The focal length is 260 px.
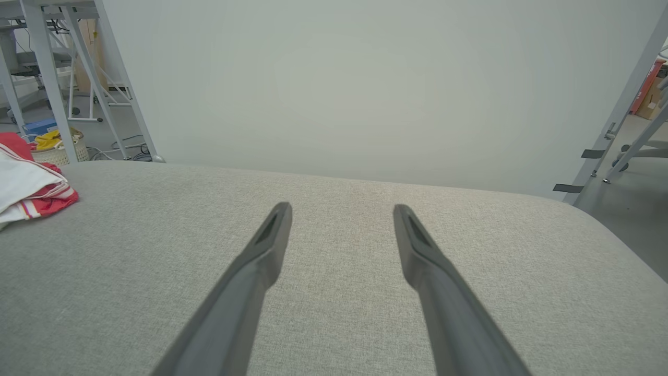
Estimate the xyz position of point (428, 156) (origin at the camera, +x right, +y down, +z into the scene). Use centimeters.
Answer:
(23.6, -7.8, 63.2)

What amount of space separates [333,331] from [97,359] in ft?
0.650

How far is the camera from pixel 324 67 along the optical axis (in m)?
0.568

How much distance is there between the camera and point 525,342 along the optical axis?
0.716ft

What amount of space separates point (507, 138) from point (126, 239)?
0.726 metres

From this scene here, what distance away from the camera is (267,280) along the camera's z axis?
0.082m

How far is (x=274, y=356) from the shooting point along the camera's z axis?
0.676ft

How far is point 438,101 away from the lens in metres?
0.559

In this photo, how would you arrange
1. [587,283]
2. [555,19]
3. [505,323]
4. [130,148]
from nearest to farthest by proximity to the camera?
[505,323] → [587,283] → [555,19] → [130,148]

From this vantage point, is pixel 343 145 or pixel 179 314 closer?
pixel 179 314

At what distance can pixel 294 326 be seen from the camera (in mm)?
226

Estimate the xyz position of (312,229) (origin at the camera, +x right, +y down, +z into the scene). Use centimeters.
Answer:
(-2.7, 5.4, 33.2)

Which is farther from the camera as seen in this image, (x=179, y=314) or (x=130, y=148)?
(x=130, y=148)

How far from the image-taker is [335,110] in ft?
2.017

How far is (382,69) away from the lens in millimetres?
548

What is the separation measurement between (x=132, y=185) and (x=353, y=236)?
38.6cm

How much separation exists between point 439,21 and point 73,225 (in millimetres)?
687

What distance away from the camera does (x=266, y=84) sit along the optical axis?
615mm

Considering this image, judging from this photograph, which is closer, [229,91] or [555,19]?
[555,19]

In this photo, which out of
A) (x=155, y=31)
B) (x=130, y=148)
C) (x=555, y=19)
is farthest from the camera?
(x=130, y=148)

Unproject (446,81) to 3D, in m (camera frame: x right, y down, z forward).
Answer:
(0.241, -0.225, 0.536)

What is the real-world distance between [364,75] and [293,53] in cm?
16.6

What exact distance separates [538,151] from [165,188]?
770 millimetres
